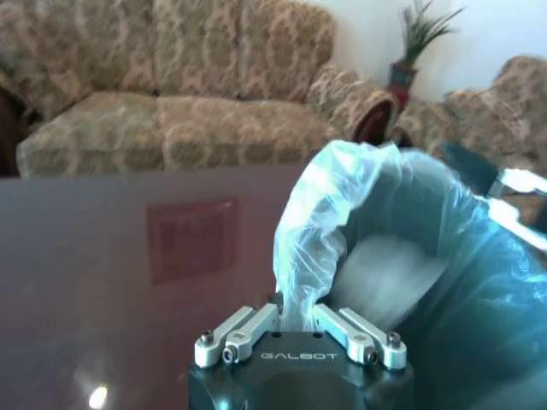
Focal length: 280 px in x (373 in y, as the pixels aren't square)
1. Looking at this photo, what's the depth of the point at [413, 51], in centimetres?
254.3
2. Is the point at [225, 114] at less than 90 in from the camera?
yes
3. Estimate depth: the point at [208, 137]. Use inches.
53.2
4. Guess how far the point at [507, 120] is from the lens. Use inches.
59.5
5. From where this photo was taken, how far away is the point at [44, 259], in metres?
0.605
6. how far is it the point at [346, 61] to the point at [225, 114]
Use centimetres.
146.3
